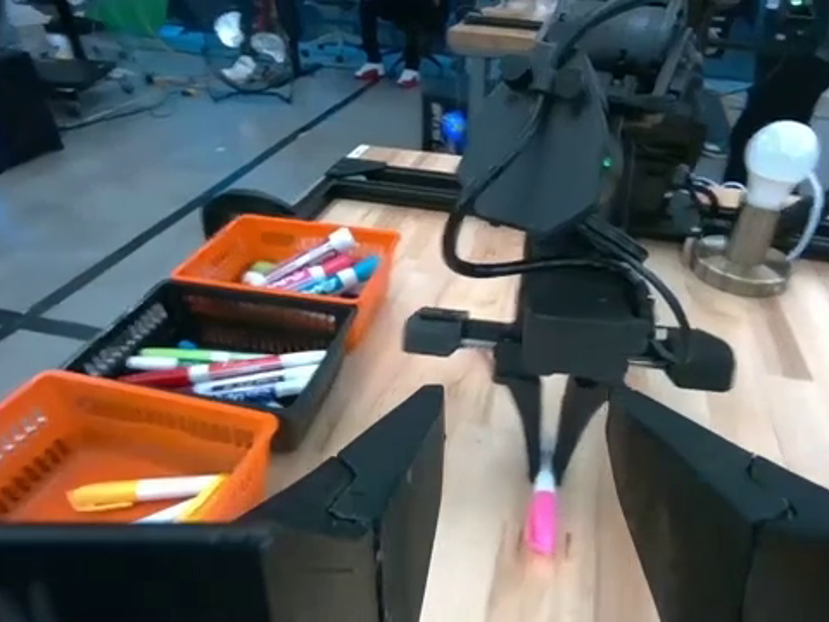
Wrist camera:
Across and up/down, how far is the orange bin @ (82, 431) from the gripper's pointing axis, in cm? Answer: Move the gripper 25cm left and 13cm down.
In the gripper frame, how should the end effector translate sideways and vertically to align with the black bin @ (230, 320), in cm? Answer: You'd move 20cm left and 9cm down.
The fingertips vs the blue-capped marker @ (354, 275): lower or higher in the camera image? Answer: The fingertips are lower in the camera image.
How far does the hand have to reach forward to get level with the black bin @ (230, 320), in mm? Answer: 299mm along the approach axis.
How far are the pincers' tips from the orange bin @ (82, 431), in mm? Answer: It measures 346mm.
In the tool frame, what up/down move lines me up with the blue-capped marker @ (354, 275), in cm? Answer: You'd move 7cm down.
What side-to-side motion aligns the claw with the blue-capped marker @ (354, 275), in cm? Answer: Approximately 11cm left.
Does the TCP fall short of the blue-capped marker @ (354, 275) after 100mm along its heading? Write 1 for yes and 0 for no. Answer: 1
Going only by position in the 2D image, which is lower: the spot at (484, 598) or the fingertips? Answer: In the 2D image, the spot at (484, 598) appears lower than the fingertips.
